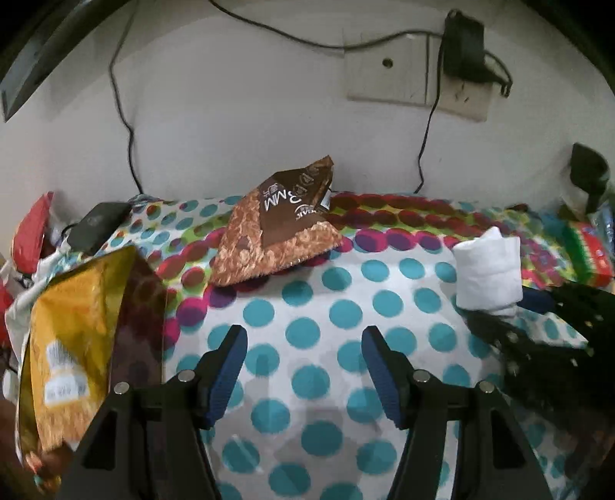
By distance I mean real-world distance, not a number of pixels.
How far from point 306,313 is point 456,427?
140 millimetres

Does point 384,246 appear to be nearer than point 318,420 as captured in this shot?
No

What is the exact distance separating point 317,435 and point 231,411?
0.06 m

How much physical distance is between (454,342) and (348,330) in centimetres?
8.5

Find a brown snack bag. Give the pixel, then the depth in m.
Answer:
(276, 230), 0.178 m

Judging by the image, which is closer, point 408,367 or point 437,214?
point 408,367

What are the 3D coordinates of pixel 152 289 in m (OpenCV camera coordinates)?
(-0.127, 0.020, 0.168)

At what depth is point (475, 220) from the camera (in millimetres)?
231

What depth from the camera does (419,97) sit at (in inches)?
6.96

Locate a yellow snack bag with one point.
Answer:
(69, 345)

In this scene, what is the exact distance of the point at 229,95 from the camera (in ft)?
0.65

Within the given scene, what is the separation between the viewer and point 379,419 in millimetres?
118

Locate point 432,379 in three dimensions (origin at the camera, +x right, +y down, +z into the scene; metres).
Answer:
(0.047, 0.042, 0.070)

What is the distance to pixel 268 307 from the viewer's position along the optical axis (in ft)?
0.59

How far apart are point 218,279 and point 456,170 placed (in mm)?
300

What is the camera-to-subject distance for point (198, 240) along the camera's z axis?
0.790 ft

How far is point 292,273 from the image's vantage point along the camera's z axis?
0.20m

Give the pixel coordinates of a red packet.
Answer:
[33,230]

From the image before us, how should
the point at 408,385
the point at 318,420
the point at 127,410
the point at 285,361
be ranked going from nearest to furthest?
1. the point at 127,410
2. the point at 408,385
3. the point at 318,420
4. the point at 285,361

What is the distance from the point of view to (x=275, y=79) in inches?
7.33
